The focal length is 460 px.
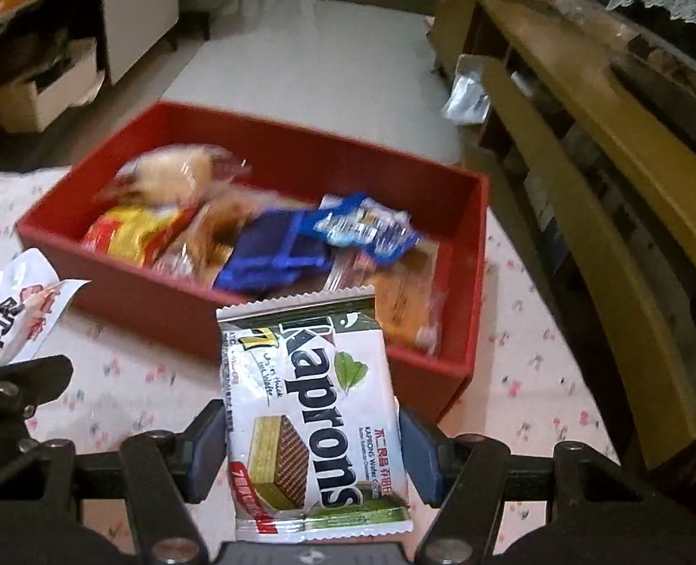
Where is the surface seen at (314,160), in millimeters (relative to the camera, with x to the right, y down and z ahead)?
(-26, -99, 367)

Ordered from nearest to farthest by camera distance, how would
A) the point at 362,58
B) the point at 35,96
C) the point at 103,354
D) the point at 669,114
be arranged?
the point at 103,354 < the point at 669,114 < the point at 35,96 < the point at 362,58

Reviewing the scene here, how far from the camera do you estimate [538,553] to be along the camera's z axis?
52 mm

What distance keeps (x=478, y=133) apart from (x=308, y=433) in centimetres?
87.3

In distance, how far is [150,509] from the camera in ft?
0.20

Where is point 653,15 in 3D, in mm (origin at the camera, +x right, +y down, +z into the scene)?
(493, -428, 529)

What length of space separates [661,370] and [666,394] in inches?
0.75

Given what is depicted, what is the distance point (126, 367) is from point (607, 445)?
0.33m

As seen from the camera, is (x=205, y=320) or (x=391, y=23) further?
(x=391, y=23)

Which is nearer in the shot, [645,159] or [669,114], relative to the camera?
[645,159]

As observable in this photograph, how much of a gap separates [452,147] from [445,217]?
2.667 feet

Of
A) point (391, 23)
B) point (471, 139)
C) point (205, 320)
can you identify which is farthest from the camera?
point (391, 23)

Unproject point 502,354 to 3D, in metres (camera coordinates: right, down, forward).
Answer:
(0.112, 0.051, 0.318)

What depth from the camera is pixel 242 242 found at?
1.040 ft

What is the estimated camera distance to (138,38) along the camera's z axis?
101.6 centimetres

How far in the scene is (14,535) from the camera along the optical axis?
45 millimetres

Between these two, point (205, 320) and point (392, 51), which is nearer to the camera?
point (205, 320)

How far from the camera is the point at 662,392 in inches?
11.08

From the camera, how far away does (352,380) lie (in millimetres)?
140

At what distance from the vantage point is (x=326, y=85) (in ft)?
4.20

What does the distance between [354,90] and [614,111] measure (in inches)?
38.39

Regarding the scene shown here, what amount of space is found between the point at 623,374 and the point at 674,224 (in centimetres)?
12.8

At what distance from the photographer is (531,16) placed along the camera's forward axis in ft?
2.48
